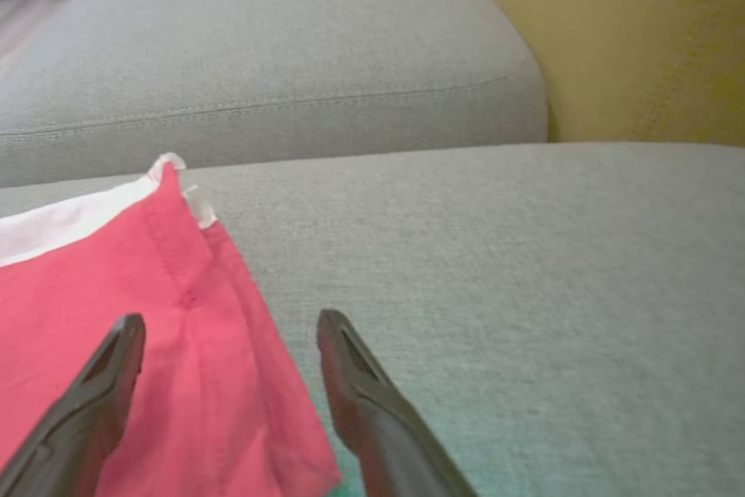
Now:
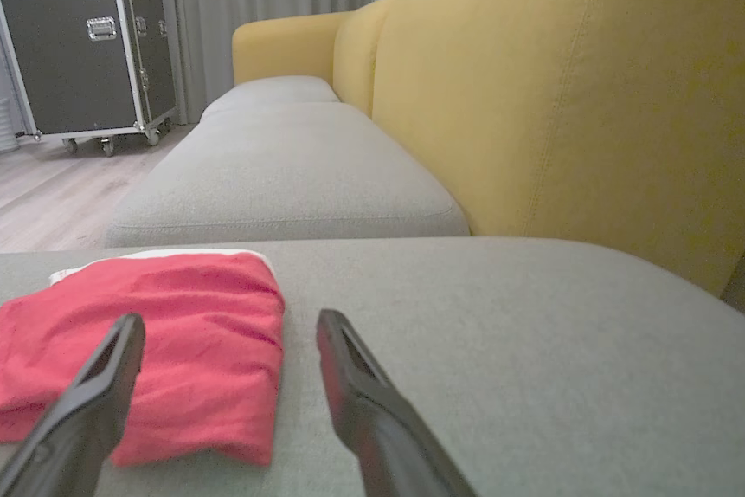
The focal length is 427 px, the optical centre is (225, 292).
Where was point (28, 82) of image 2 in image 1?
out of view
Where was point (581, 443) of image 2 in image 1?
out of view
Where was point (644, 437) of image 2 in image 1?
out of view
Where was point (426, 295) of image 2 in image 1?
[509, 411]
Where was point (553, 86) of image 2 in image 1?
out of view
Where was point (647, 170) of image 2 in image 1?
out of view
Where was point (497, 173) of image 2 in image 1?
out of view
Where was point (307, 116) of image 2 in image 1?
out of view
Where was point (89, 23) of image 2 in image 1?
out of view
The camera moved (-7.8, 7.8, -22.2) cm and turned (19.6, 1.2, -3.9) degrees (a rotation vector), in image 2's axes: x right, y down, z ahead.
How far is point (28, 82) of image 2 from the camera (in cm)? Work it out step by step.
Match in image 1: out of view, so can't triangulate
Estimated depth ≈ 252.4 cm
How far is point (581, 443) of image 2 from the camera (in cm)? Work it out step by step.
Match in image 1: out of view, so can't triangulate
Estimated depth ≈ 20.4 cm
